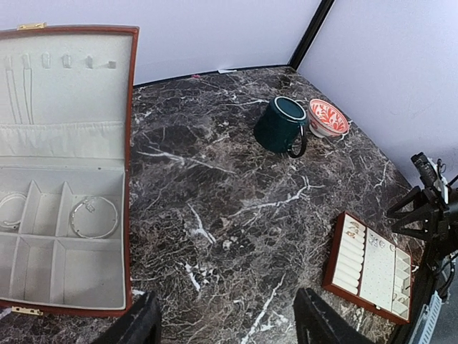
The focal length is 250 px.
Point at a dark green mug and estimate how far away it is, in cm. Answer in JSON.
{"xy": [283, 121], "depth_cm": 43.5}
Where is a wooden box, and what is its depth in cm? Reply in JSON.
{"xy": [67, 75], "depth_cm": 21.6}
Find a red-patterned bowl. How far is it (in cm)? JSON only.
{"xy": [328, 115], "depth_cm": 59.3}
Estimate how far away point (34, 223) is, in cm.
26.0
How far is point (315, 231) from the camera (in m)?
0.400
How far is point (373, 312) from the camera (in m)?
0.326
